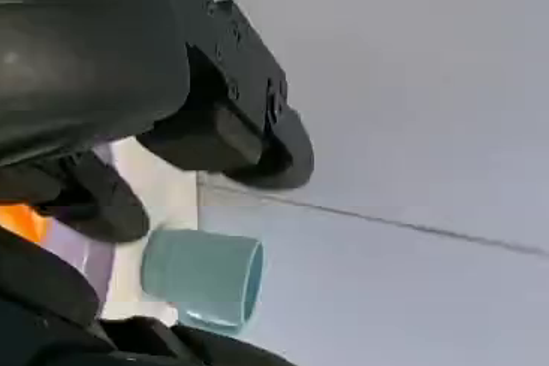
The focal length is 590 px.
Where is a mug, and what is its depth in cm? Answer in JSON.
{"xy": [205, 277], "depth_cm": 48.2}
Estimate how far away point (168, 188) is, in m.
0.528
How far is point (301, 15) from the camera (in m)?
0.455
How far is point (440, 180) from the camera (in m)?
0.494
